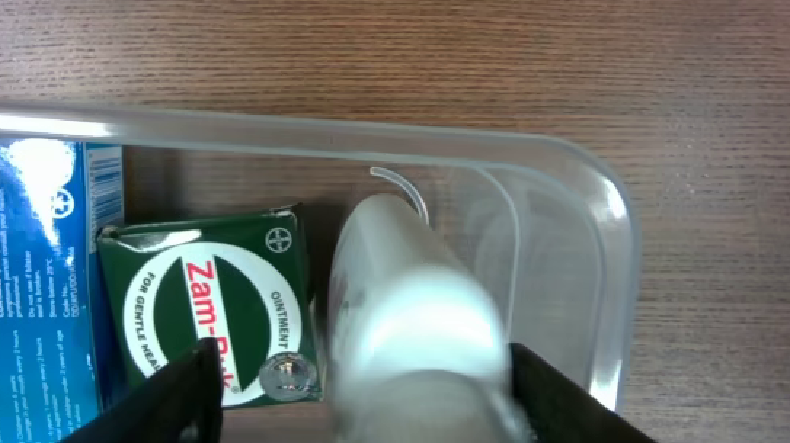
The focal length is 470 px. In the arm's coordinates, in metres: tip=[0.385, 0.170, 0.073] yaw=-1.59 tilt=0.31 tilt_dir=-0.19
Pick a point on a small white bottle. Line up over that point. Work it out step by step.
Small white bottle: pixel (418, 334)
Going straight down, the gripper lands at: (368, 361)
Offset right in the image ~ 0.007 m
Offset up in the image ~ 0.013 m
Image right, in the arm's axes = (cos(yaw), sin(yaw)) = (cos(-1.59), sin(-1.59)) = (-0.019, -1.000)
Image up, in the arm's axes = (-sin(yaw), cos(yaw)) = (1.000, -0.019)
Move = offset right * image right + offset up * image up = 0.007 * (-0.019, -1.000) + 0.013 * (1.000, -0.019) = (0.013, -0.007) m
New position = tip + move = (0.385, 0.170) + (0.013, -0.007) = (0.398, 0.163) m
Length of the move = sqrt(0.013**2 + (-0.007)**2) = 0.015 m
Lined up already (within 0.02 m)? 0.015 < 0.02, so yes
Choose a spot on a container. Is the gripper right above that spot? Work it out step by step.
Container: pixel (530, 214)
Going straight down, the gripper lands at: (368, 361)
Offset right in the image ~ 0.067 m
Offset up in the image ~ 0.014 m
Image right, in the arm's axes = (cos(yaw), sin(yaw)) = (cos(-1.59), sin(-1.59)) = (-0.019, -1.000)
Image up, in the arm's axes = (-sin(yaw), cos(yaw)) = (1.000, -0.019)
Move = offset right * image right + offset up * image up = 0.067 * (-0.019, -1.000) + 0.014 * (1.000, -0.019) = (0.013, -0.067) m
New position = tip + move = (0.385, 0.170) + (0.013, -0.067) = (0.398, 0.103) m
Length of the move = sqrt(0.013**2 + (-0.067)**2) = 0.068 m
Lined up (within 0.02 m)? 0.068 >= 0.02, so no
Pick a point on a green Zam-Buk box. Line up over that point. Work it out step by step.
Green Zam-Buk box: pixel (204, 276)
Going straight down, the gripper lands at: (368, 361)
Offset right in the image ~ -0.048 m
Offset up in the image ~ 0.001 m
Image right, in the arm's axes = (cos(yaw), sin(yaw)) = (cos(-1.59), sin(-1.59)) = (-0.019, -1.000)
Image up, in the arm's axes = (-sin(yaw), cos(yaw)) = (1.000, -0.019)
Move = offset right * image right + offset up * image up = -0.048 * (-0.019, -1.000) + 0.001 * (1.000, -0.019) = (0.002, 0.048) m
New position = tip + move = (0.385, 0.170) + (0.002, 0.048) = (0.387, 0.218) m
Length of the move = sqrt(0.002**2 + 0.048**2) = 0.048 m
Lined up already (within 0.02 m)? 0.048 >= 0.02, so no
